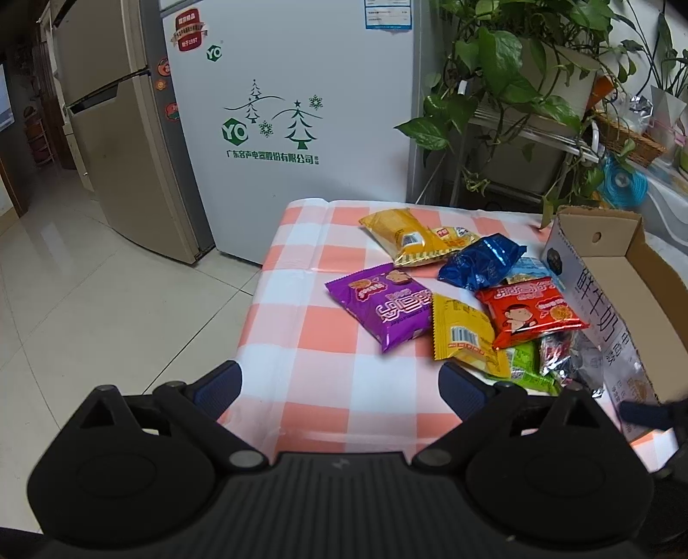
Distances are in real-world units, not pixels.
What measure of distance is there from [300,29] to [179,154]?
1.485 ft

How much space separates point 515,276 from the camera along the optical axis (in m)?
0.336

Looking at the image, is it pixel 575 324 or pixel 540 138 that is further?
pixel 540 138

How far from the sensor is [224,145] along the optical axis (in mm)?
580

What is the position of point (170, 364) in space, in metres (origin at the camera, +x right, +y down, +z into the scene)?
(-0.376, 0.166, 0.624)

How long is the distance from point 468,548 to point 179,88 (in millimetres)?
767

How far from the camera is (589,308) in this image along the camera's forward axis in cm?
27.6

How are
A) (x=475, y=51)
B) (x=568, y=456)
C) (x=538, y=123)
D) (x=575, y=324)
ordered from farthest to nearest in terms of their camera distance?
(x=538, y=123)
(x=475, y=51)
(x=575, y=324)
(x=568, y=456)

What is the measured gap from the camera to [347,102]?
424 millimetres

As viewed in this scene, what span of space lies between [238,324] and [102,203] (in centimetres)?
79.2

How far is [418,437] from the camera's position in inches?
9.16

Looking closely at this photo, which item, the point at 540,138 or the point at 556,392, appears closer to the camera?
the point at 556,392

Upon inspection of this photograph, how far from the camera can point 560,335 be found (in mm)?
248

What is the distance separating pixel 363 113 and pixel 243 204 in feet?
1.186

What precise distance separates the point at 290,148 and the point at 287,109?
0.074m

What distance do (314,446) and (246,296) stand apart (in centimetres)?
59.0

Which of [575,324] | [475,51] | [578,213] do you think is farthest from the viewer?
[578,213]

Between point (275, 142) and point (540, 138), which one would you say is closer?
point (540, 138)

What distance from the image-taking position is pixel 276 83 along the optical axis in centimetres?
44.2

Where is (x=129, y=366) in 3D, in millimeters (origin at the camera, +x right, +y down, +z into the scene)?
(-492, 180, 616)

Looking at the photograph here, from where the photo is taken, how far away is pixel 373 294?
0.977 feet

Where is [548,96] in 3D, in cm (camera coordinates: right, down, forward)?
(28.2, -26.0, 30.8)

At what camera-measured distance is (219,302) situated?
755 millimetres
